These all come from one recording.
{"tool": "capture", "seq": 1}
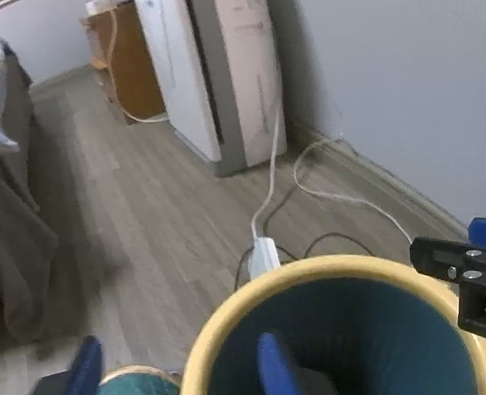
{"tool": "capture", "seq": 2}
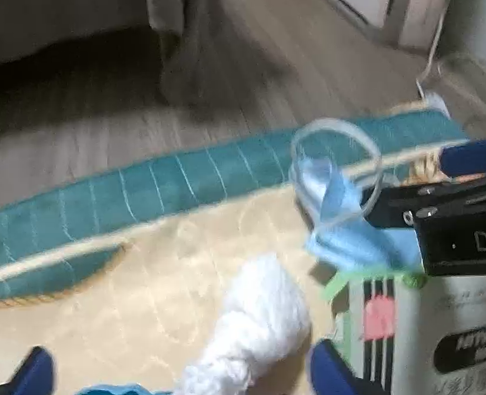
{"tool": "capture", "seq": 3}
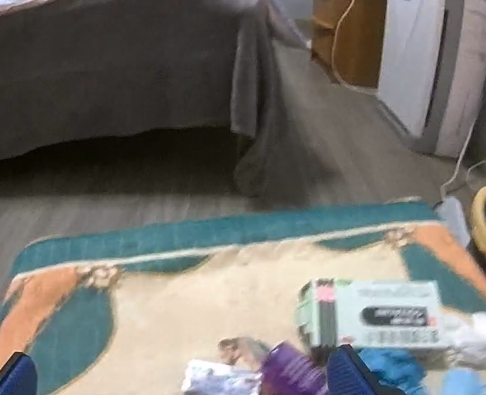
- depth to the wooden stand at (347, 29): 1.485 meters
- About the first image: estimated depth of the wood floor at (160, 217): 0.887 meters
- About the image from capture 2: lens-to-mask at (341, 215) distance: 0.180 meters
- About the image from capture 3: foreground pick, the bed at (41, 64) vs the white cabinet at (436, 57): the bed
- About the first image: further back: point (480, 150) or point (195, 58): point (195, 58)
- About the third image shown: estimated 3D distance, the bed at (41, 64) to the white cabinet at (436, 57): 1.077 meters
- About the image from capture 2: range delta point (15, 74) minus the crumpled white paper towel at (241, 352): 0.585 meters
